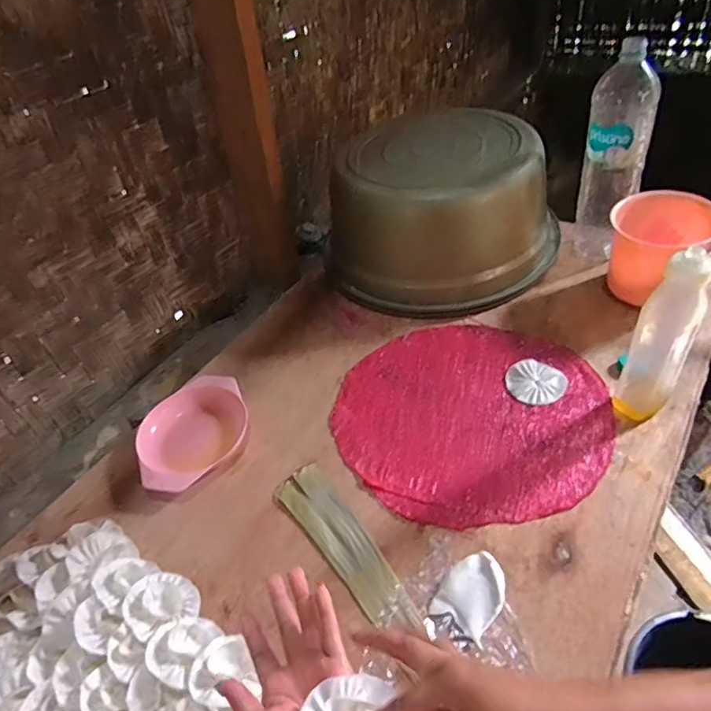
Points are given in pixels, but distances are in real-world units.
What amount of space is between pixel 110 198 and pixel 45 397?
32.5 centimetres

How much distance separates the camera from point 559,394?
2.346ft

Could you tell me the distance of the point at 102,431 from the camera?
2.960 ft

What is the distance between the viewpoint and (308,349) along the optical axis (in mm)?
845

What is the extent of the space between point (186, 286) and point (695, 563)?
1450mm

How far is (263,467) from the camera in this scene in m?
0.711

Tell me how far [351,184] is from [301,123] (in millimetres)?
355

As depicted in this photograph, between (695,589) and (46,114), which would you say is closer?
(46,114)

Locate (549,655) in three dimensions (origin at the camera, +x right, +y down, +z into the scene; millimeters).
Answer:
(178, 275, 495)

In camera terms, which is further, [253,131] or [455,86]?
[455,86]

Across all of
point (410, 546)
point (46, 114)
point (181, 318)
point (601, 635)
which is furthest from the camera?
point (181, 318)

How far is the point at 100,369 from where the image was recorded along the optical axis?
2.963 feet

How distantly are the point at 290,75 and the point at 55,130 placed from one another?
46.5cm

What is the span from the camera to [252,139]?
35.42 inches

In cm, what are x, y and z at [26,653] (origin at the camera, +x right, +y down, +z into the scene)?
(-32.8, 29.8, 53.5)

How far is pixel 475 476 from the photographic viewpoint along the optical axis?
0.644 meters

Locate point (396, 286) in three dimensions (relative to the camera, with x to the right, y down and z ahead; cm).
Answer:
(6.4, -10.7, 84.7)

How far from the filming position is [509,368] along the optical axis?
2.487 ft

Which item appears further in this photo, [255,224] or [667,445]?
[255,224]

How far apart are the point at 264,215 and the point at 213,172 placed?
0.373 feet

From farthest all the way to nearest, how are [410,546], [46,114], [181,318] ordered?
[181,318]
[46,114]
[410,546]

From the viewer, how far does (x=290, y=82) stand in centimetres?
102.8

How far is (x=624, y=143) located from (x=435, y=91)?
33.26 inches
